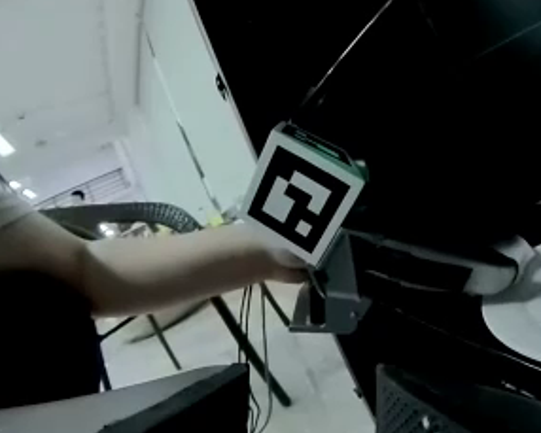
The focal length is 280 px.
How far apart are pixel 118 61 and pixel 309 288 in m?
3.73

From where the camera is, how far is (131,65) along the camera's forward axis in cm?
300.0

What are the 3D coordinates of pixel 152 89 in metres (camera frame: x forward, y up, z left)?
(2.726, 1.266, 1.203)

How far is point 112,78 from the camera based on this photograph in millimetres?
3274

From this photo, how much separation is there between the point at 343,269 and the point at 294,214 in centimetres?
4.7

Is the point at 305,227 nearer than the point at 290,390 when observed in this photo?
Yes

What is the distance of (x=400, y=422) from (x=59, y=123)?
4.75 metres

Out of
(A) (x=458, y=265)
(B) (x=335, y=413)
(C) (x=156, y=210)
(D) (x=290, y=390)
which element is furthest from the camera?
(C) (x=156, y=210)

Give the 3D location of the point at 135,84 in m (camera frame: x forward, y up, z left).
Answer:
(3.342, 1.645, 1.712)

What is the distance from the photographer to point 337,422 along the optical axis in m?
0.41

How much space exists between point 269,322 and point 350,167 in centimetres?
89.6

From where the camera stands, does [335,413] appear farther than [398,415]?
Yes

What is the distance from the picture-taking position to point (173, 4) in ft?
5.29

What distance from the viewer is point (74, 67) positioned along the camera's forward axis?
282.7 centimetres

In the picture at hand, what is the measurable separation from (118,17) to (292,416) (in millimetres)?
3308

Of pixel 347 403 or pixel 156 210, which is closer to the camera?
pixel 347 403

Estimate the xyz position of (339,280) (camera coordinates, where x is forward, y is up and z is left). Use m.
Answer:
(0.182, -0.042, -0.045)

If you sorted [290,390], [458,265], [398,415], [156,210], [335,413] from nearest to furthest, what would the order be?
[398,415]
[458,265]
[335,413]
[290,390]
[156,210]

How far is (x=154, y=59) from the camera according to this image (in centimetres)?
233.9

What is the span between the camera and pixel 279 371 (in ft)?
2.20

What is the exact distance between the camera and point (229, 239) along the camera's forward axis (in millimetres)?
236

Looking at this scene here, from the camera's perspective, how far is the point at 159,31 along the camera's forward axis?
2.00 metres

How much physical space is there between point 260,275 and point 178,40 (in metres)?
2.00
